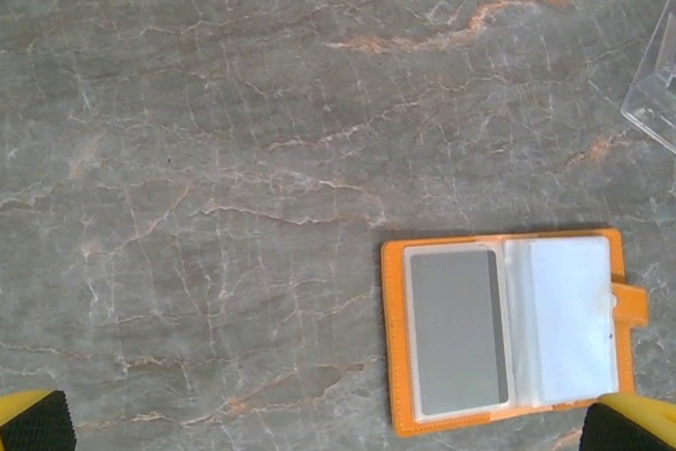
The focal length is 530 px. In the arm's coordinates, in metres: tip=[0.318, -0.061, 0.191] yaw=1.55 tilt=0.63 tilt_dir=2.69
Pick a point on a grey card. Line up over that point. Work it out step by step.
Grey card: at (458, 331)
Spot straight below the gripper: (227, 329)
Error right in the picture ≈ 0.124 m
Error up in the picture ≈ -0.004 m
Picture right, in the arm's axes = (cos(yaw), sin(yaw)) = (cos(1.55), sin(1.55)) = (0.021, 1.000)
Picture up, in the arm's axes = (-sin(yaw), cos(yaw)) = (-1.000, 0.021)
Move = error right × picture right + error up × picture up = 0.124 × (0.021, 1.000) + (-0.004) × (-1.000, 0.021) = (0.007, 0.124) m
Target = tip + move = (0.318, -0.061) + (0.007, 0.124) = (0.325, 0.063) m
Length of the move = √(0.007² + 0.124²) = 0.124 m
Already lined up (within 0.02 m)? 0.124 ≥ 0.02, so no
